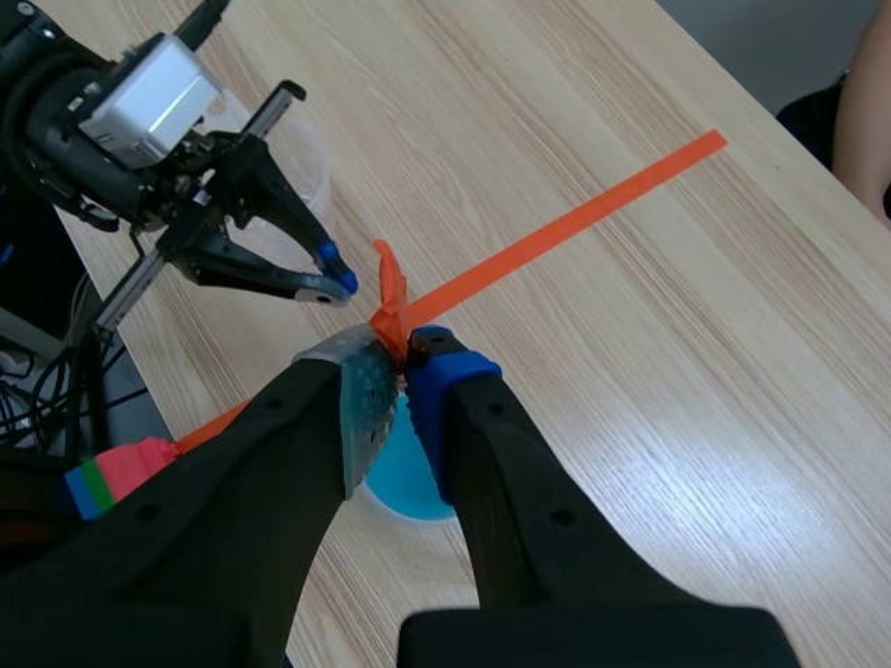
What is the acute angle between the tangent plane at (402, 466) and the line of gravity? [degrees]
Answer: 88
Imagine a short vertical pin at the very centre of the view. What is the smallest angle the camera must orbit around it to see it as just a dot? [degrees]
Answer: 19
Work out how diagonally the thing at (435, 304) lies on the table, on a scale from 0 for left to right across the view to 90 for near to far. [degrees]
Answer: 33
